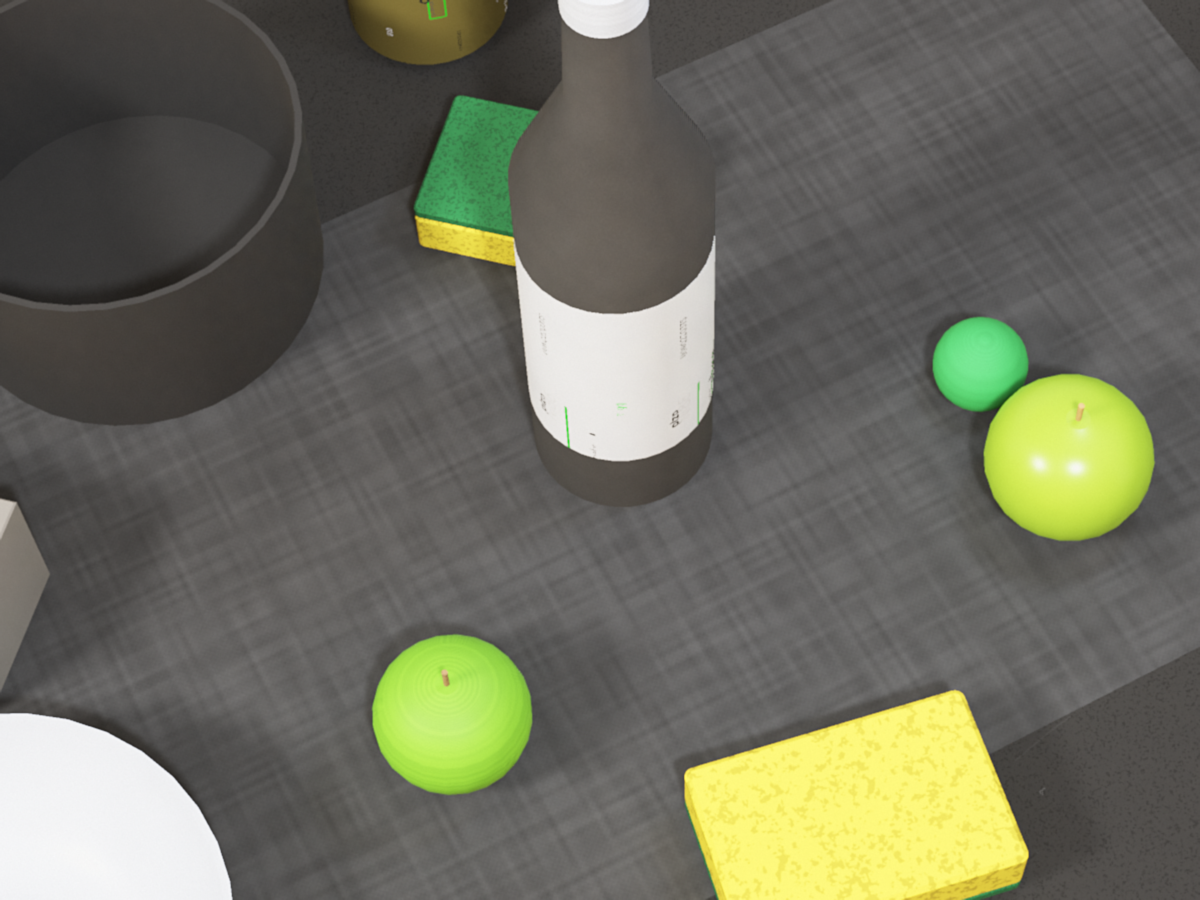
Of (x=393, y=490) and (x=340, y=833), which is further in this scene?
(x=393, y=490)

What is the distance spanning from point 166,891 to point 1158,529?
1.404ft

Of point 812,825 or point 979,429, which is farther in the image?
point 979,429

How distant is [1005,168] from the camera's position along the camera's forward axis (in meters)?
1.192

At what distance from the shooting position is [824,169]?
1195 mm

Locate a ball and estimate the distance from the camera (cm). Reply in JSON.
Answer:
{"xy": [980, 364], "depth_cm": 109.9}

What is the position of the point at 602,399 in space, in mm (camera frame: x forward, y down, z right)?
(1037, -20, 1)

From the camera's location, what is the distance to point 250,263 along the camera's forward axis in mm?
1082

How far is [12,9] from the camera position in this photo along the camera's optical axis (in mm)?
1134

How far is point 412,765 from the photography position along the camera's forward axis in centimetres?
101.6

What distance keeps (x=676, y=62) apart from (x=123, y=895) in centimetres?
46.0

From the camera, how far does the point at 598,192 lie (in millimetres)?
934

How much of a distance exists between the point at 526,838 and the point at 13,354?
29.5 cm

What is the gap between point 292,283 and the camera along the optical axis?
44.44 inches

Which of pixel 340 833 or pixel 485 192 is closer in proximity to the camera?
pixel 340 833

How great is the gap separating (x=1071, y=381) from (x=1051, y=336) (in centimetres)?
8.1

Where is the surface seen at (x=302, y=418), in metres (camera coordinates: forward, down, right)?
(1.139, -0.014, -0.128)

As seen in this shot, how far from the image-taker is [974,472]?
1.116 metres

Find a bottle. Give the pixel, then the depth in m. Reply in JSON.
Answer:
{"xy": [615, 267], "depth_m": 0.955}
